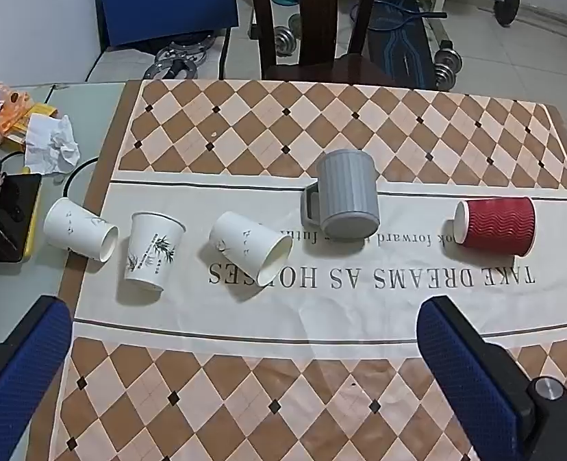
* **pixel of the grey mug:** (x=346, y=196)
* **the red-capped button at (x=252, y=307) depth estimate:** not found
* **real distance the surface at (x=372, y=225) to the surface at (x=411, y=321):** 13.9cm
